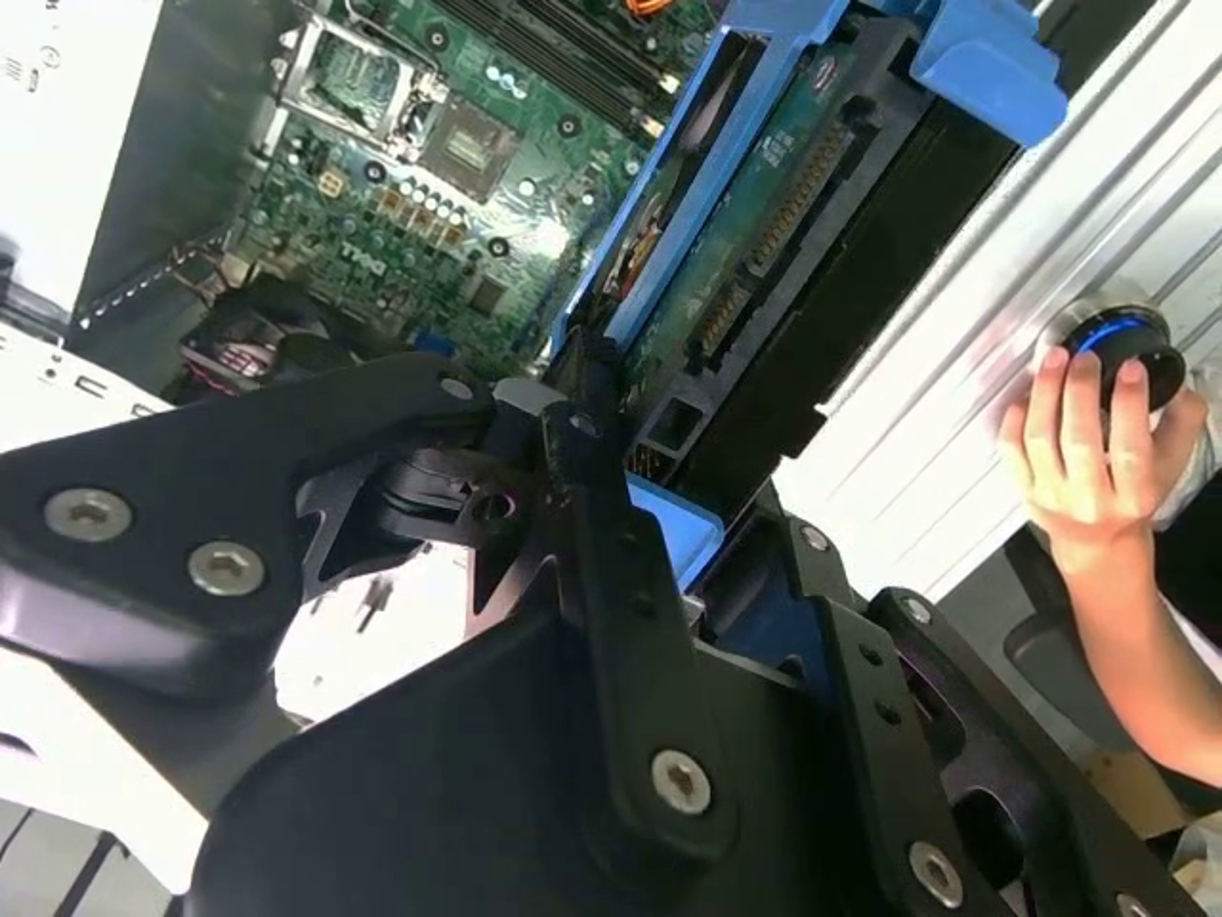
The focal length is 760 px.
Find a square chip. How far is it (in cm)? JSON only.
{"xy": [468, 151], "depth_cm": 39.2}
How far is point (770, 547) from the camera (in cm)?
12.2
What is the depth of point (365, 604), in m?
0.553
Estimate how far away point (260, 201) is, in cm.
40.6
